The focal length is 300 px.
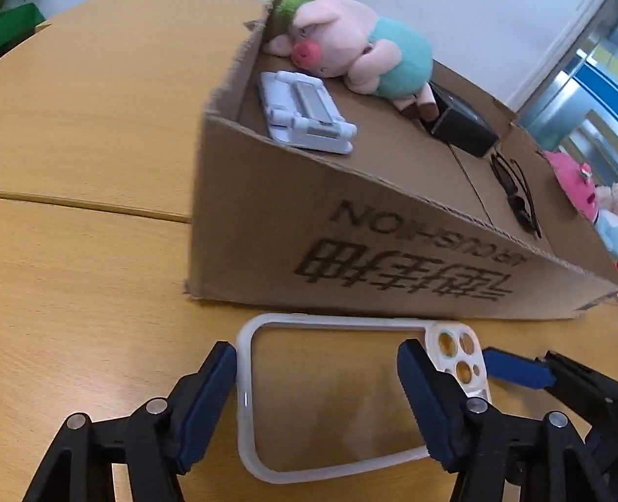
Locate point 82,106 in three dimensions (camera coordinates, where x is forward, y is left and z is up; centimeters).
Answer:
(17.9, 19.4, 12.6)

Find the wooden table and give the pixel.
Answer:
(47, 244)

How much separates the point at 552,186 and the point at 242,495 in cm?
50.2

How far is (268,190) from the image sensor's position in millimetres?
74

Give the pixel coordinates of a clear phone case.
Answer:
[342,396]

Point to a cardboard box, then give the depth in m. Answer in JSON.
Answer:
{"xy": [366, 249], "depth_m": 0.097}

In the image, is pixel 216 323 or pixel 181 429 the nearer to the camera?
pixel 181 429

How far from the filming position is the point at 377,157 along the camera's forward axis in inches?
9.67

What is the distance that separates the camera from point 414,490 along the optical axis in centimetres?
10.9

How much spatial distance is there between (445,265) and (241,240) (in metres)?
0.077

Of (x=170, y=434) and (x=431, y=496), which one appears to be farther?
(x=431, y=496)

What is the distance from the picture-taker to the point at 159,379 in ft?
0.350

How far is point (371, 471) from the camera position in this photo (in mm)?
110

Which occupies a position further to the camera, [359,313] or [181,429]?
[359,313]

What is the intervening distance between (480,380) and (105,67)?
0.424 m

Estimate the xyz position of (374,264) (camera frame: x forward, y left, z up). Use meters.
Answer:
(0.106, -0.024, -0.005)

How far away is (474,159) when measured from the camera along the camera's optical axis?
0.353 m

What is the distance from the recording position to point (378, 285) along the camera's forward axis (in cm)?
12.1

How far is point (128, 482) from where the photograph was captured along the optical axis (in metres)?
0.077

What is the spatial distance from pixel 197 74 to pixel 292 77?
10.6 centimetres
